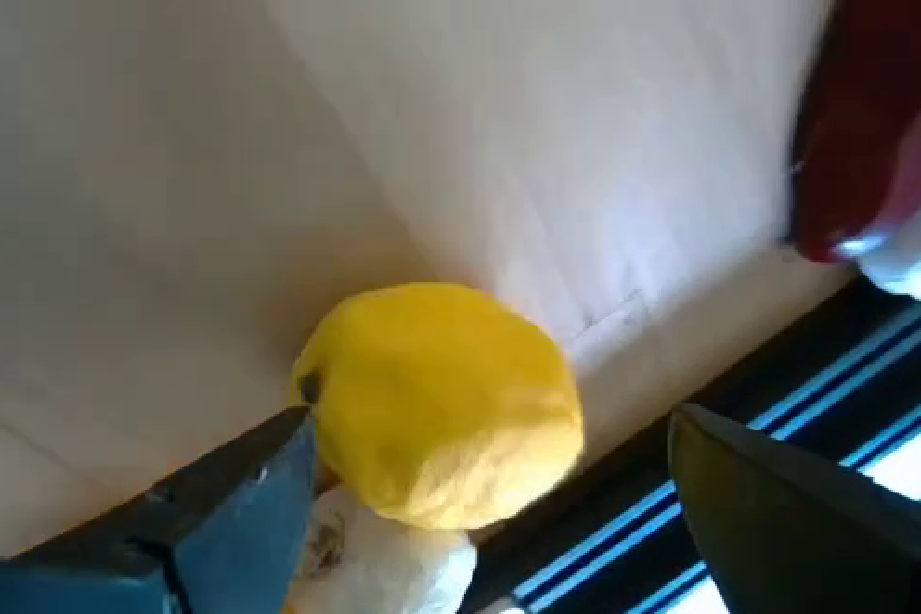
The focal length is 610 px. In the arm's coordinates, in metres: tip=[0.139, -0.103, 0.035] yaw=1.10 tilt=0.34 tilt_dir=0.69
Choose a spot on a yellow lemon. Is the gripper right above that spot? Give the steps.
Yellow lemon: pixel (431, 377)
Going straight down, the gripper lands at: (480, 417)
Gap right in the image ~ -0.008 m
Gap up in the image ~ 0.006 m
Image right, in the arm's axes = (cos(yaw), sin(yaw)) = (cos(1.10), sin(1.10)) = (0.454, 0.891)
Image up, in the arm's axes = (-sin(yaw), cos(yaw)) = (-0.891, 0.454)
Move = gap right * image right + gap up * image up = -0.008 * (0.454, 0.891) + 0.006 * (-0.891, 0.454) = (-0.009, -0.004) m
New position = tip + move = (0.139, -0.103) + (-0.009, -0.004) = (0.130, -0.107) m
Length of the move = sqrt((-0.009)**2 + (-0.004)**2) = 0.010 m
Lined up (within 0.02 m)? 0.010 < 0.02, so yes
